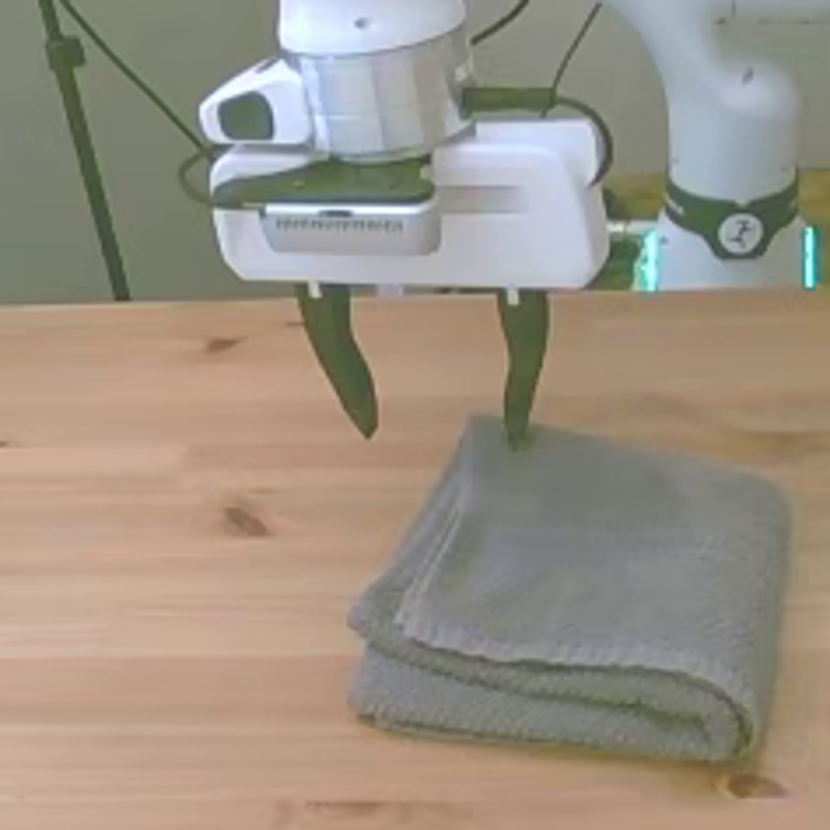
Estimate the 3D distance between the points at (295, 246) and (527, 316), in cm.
12.2
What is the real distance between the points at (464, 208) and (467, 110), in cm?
4.6
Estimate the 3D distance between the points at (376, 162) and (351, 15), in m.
0.07
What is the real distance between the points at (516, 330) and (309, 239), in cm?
11.3
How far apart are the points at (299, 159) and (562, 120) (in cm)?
12.8
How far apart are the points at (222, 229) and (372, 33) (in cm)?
15.2
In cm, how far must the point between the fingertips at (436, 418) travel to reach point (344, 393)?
5.1
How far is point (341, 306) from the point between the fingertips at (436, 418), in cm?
8.2
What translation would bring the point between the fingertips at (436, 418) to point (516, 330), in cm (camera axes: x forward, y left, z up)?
-5.9, -4.4, 4.5
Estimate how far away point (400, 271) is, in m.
0.69
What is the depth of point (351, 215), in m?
0.68
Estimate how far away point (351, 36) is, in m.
0.60
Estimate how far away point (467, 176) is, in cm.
64.8
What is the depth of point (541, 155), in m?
0.63
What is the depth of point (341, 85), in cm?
61.3
